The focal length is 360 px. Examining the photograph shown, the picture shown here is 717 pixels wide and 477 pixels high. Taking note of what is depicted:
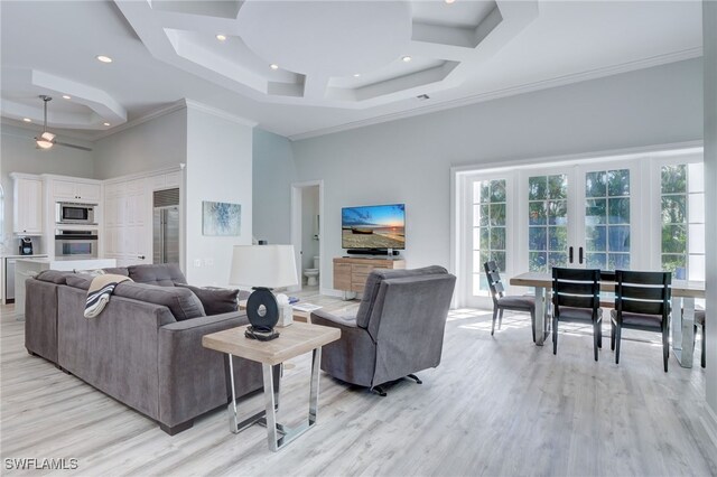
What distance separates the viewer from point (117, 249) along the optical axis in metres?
6.79

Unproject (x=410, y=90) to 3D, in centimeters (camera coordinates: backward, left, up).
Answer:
(-497, -71, 203)

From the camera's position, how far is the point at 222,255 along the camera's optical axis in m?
6.16

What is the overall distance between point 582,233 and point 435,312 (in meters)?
3.39

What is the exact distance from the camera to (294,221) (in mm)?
7855

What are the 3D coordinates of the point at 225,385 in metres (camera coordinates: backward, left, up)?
(-2.38, 0.87, -0.96)

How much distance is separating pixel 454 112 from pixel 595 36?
7.24ft

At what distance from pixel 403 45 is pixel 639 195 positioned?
366 cm

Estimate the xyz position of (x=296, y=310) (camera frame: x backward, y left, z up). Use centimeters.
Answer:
(-339, 58, -67)

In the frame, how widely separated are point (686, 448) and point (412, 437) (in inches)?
60.9

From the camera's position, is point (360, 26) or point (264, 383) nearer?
point (264, 383)

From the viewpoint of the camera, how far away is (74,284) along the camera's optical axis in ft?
9.88

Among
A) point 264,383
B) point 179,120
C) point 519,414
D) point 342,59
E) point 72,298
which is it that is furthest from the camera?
point 179,120

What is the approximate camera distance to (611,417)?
95.7 inches

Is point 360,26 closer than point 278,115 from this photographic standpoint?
Yes

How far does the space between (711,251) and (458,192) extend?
3.72 meters

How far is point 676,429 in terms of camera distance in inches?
89.6

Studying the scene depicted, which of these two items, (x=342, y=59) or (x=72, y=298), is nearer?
(x=72, y=298)

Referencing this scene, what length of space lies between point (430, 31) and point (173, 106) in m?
4.20

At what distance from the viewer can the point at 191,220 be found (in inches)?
222

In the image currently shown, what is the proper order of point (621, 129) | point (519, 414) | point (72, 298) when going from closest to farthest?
point (519, 414), point (72, 298), point (621, 129)

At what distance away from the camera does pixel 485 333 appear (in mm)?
4512

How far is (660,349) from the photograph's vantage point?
12.4 feet
